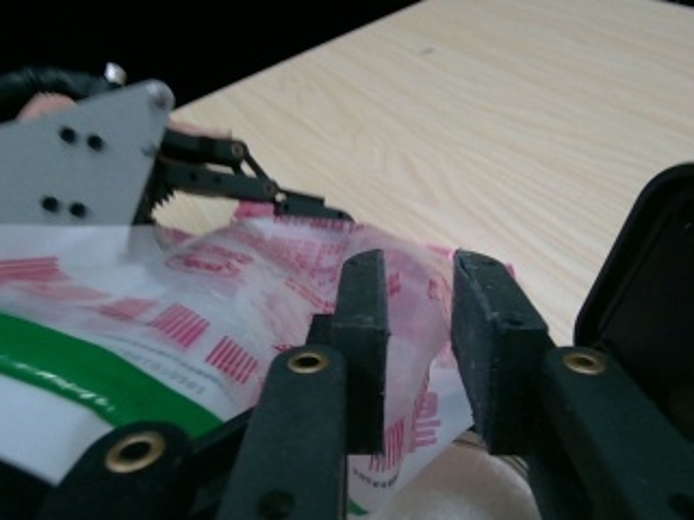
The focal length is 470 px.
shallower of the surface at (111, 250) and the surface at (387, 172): surface at (111, 250)
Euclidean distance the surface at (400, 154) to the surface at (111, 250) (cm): 26.2
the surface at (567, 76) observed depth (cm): 39.5
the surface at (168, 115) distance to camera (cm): 15.4
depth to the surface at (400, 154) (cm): 36.7
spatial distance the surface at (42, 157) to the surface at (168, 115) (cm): 3.7
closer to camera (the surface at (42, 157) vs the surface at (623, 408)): surface at (623, 408)
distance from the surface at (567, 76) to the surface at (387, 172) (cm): 19.0
